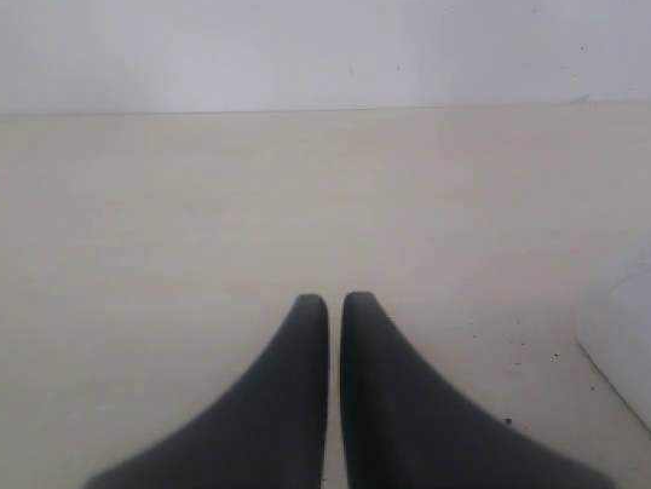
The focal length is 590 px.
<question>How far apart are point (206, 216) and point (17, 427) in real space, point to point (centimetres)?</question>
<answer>Straight line: 18.7 centimetres.</answer>
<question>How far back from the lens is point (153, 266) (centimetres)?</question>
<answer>About 36.6 centimetres.</answer>
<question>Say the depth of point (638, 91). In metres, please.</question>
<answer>Approximately 0.627 metres.</answer>
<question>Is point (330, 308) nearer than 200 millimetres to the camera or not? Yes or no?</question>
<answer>yes</answer>
